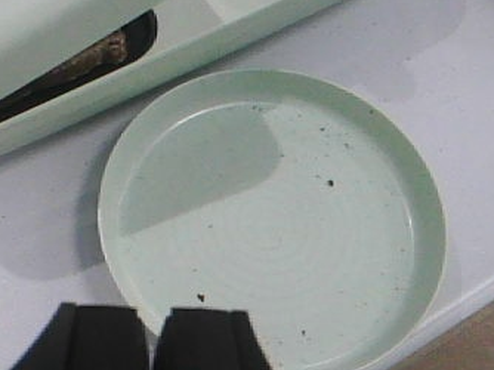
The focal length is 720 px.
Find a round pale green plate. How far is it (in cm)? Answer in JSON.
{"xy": [264, 194], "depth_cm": 40.7}
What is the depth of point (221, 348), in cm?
10.1
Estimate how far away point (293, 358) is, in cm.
36.6
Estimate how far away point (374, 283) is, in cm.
38.5
